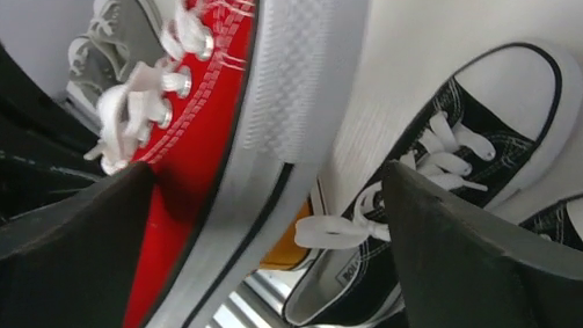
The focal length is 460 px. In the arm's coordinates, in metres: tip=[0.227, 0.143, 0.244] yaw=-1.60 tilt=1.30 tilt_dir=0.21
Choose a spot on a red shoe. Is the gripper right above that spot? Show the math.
Red shoe: at (233, 119)
Where the gripper would land: (266, 168)
Offset right in the picture ≈ 0.019 m (as if seen from straight overhead; perspective puts the point's pixel left of the landing spot)
Offset up in the picture ≈ 0.005 m
Picture right, in the arm's axes = (cos(yaw), sin(yaw)) = (cos(-1.60), sin(-1.60)) = (-0.029, -1.000)
Picture up, in the arm's axes = (-sin(yaw), cos(yaw)) = (1.000, -0.029)
Move = offset right · picture right + offset up · picture up = 0.019 · (-0.029, -1.000) + 0.005 · (1.000, -0.029) = (0.004, -0.019) m
New position = tip + move = (0.227, 0.143) + (0.004, -0.019) = (0.231, 0.124) m
Length of the move = √(0.004² + (-0.019)²) = 0.019 m
Lined up (within 0.02 m)? 0.019 < 0.02, so yes
